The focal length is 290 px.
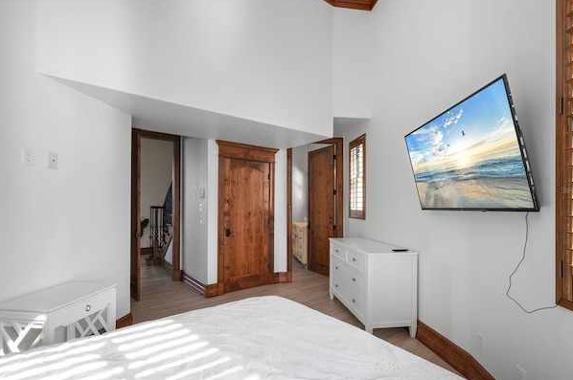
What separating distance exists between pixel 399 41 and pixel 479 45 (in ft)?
4.15

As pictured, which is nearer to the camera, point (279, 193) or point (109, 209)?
point (109, 209)

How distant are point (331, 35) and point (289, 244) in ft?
10.2

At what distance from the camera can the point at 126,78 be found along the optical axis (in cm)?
217

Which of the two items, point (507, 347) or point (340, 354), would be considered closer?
point (340, 354)

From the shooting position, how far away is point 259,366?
1121 mm

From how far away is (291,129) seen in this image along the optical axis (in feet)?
11.0

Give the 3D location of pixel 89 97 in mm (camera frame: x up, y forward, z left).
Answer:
(759, 2385, 1606)

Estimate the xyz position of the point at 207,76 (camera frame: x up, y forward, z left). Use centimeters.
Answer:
(103, 263, 71)

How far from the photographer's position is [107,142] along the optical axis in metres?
2.65

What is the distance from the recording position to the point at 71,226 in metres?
2.25

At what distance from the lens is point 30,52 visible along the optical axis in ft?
6.17

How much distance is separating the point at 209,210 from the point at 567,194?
11.9 ft

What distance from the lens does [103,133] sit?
8.50 feet

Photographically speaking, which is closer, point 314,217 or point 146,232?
point 314,217

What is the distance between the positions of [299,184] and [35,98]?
217 inches

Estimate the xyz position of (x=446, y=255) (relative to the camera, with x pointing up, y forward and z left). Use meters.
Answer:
(-0.54, 2.40, -1.32)

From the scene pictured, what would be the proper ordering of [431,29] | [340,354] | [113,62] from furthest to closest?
[431,29] → [113,62] → [340,354]

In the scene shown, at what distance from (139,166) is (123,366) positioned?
309 centimetres

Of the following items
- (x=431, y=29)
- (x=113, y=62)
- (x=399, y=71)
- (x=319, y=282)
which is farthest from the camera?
(x=319, y=282)

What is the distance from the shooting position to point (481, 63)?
6.57 ft

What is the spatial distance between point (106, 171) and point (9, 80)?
3.34 ft

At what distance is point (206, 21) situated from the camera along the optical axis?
2628 millimetres
